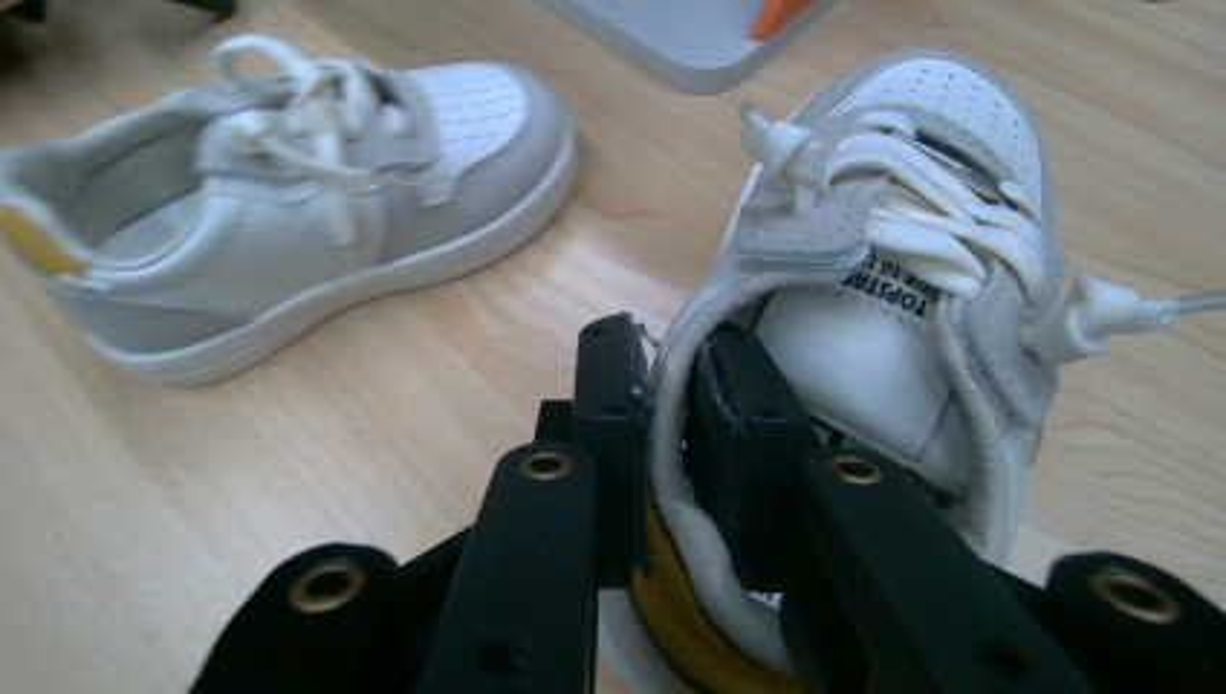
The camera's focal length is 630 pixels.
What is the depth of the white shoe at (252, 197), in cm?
17.4
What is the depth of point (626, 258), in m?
0.219
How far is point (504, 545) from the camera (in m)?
0.059
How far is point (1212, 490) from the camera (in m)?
0.180
